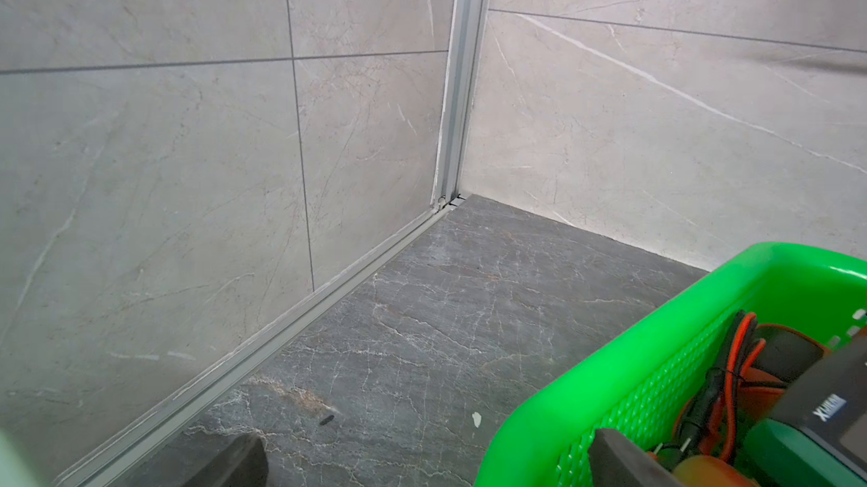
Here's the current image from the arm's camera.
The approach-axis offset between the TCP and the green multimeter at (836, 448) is 2.0 centimeters.
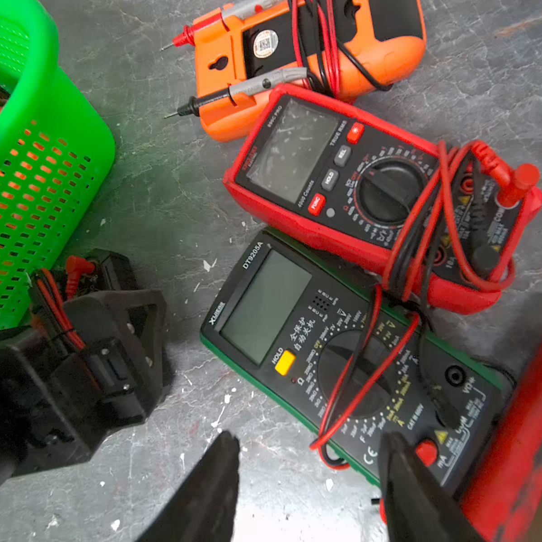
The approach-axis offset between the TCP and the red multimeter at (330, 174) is 11.8 centimeters.
